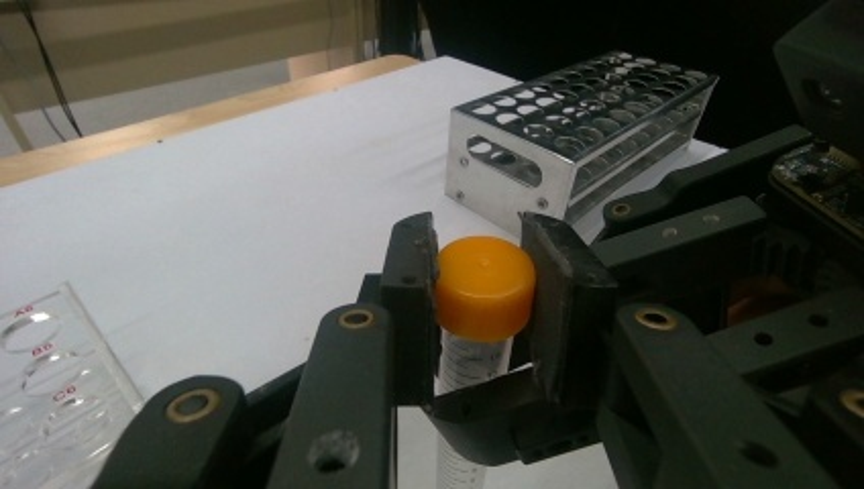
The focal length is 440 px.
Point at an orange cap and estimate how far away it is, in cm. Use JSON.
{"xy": [483, 288], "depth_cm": 9.1}
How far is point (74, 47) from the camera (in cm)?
120.4
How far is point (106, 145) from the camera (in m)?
0.435
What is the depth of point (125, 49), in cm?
128.1
